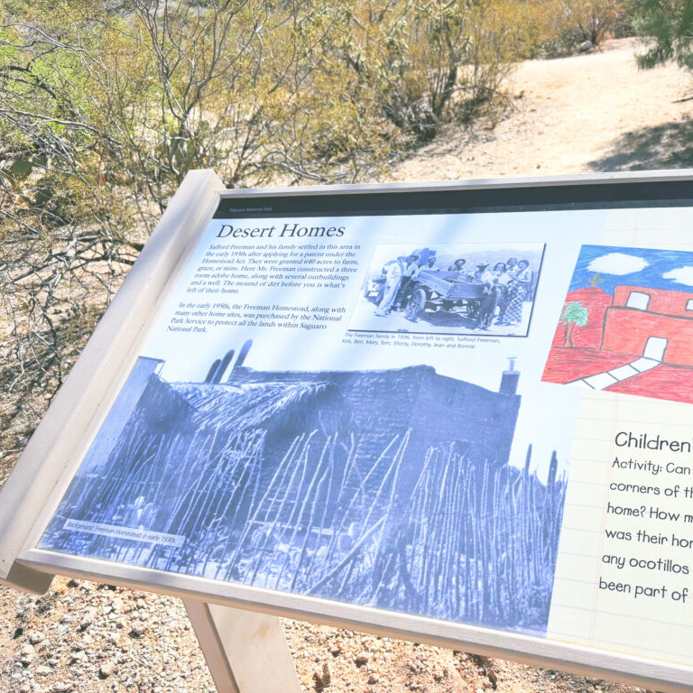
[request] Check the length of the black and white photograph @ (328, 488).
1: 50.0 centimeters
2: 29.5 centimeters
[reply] 1
